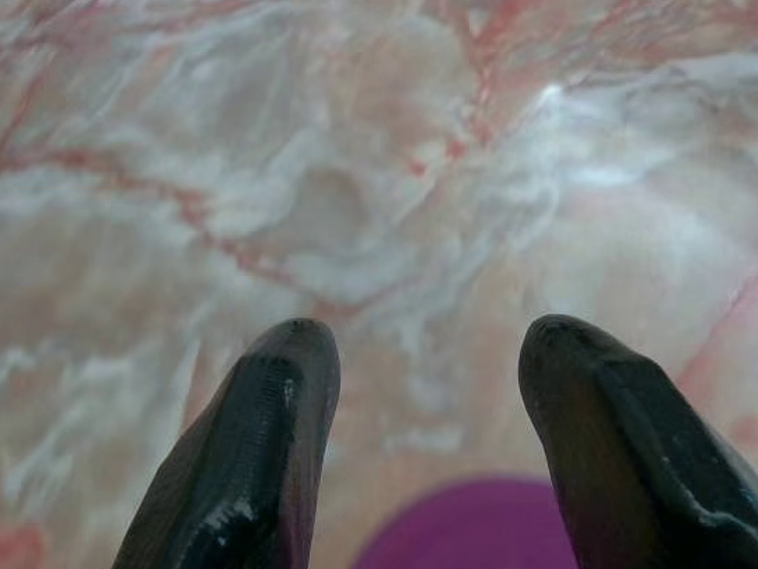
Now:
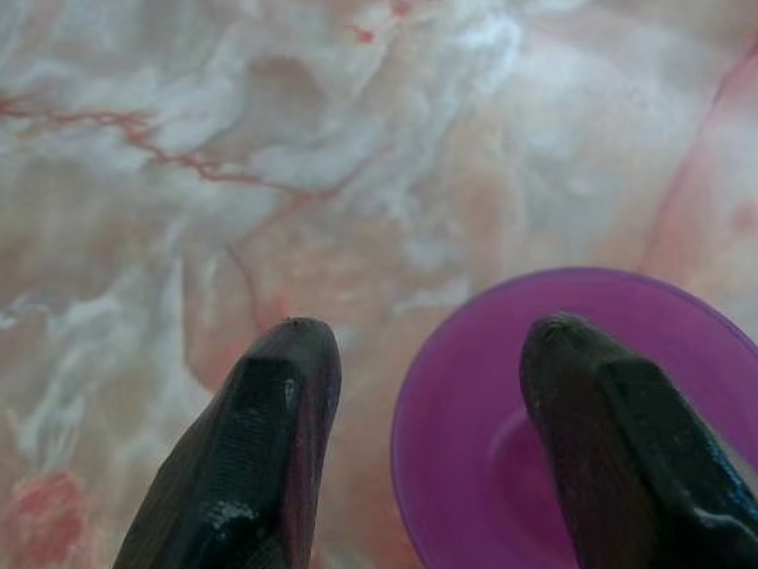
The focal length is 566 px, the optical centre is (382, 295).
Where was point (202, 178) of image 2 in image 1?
[239, 267]
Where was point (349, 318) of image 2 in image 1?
[340, 439]
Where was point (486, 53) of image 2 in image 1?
[524, 210]
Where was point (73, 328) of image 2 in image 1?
[85, 383]
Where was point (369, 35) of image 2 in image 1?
[420, 169]
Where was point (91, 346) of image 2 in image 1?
[96, 405]
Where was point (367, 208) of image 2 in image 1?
[382, 333]
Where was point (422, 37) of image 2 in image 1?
[469, 181]
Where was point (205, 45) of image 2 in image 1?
[272, 144]
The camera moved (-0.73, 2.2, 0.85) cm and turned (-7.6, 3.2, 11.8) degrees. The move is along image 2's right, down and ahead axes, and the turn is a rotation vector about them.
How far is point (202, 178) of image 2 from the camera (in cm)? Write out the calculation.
Match in image 1: (239, 267)
Lens distortion: small
Without the rotation = (239, 267) rotated by (7.6, -3.2, -11.8) degrees = (192, 225)
Disparity in y = 225 - 178 = 47 px
Pixels from centre = 225 - 295 = -70 px
Depth = (focal length * move down - pixels from centre * move ahead) / disparity = (566 * 2.2 - (-70) * 0.85) / 47 = (1245.2 - (-59.5)) / 47 = 1304.7 / 47 = 27.8 cm
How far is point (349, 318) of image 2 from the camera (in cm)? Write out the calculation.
Match in image 1: (340, 439)
Lens distortion: small
Without the rotation = (340, 439) rotated by (7.6, -3.2, -11.8) degrees = (332, 371)
Disparity in y = 371 - 318 = 53 px
Pixels from centre = 371 - 295 = 76 px
Depth = (focal length * move down - pixels from centre * move ahead) / disparity = (566 * 2.2 - 76 * 0.85) / 53 = (1245.2 - 64.6) / 53 = 1180.6 / 53 = 22.3 cm
